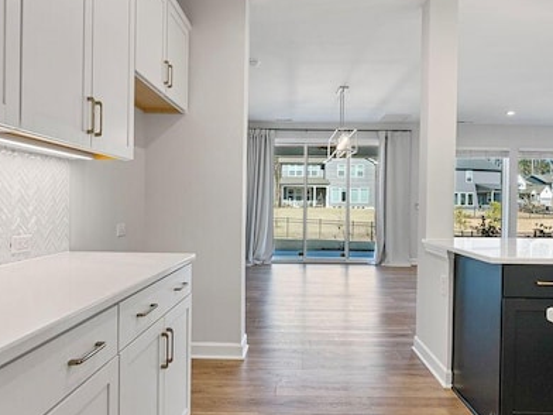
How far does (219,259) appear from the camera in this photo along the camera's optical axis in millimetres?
3483

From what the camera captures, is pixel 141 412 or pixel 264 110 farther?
pixel 264 110

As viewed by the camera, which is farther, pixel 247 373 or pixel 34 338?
pixel 247 373

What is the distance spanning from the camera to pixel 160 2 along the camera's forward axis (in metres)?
2.77

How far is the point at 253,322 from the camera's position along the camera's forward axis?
14.9ft

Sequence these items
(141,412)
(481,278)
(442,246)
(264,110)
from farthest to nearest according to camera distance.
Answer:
(264,110), (442,246), (481,278), (141,412)

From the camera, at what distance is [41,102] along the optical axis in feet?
5.10

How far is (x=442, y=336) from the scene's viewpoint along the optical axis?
3111 mm

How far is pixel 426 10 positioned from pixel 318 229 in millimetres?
6035

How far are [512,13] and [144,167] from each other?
10.3ft

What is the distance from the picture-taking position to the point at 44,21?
156 centimetres

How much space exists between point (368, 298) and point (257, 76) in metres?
3.02

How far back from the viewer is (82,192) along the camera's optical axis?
256 centimetres

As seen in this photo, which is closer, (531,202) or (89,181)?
(89,181)

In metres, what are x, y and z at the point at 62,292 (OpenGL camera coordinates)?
(-0.60, -0.24, -1.38)

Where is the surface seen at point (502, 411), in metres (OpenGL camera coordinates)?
(1.12, -1.01, -2.31)

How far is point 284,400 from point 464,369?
1.07 m

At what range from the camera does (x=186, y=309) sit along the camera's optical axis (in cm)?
226

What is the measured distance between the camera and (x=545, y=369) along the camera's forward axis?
7.60ft

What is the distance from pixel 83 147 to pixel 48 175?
0.48 meters

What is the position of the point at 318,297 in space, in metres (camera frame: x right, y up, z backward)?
(0.51, -1.09, -5.78)

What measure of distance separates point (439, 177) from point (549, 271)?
1.24 meters

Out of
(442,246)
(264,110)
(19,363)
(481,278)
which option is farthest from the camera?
(264,110)
